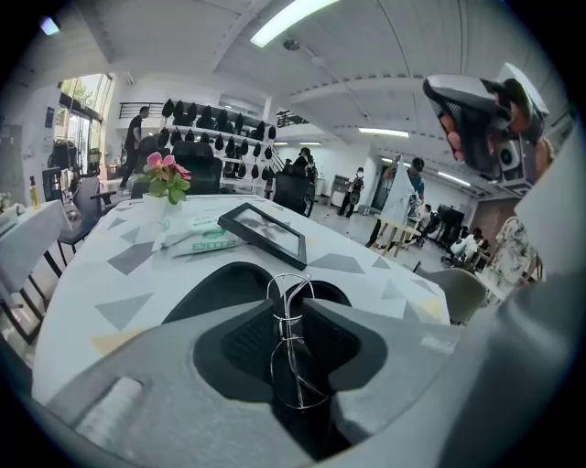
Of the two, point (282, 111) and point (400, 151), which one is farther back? point (282, 111)
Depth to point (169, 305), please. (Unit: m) 0.11
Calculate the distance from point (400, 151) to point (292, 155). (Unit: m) 4.35
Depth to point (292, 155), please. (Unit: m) 5.58
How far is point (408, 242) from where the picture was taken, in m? 2.72
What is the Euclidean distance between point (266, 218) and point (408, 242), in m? 3.80
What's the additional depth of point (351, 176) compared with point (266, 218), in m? 4.40
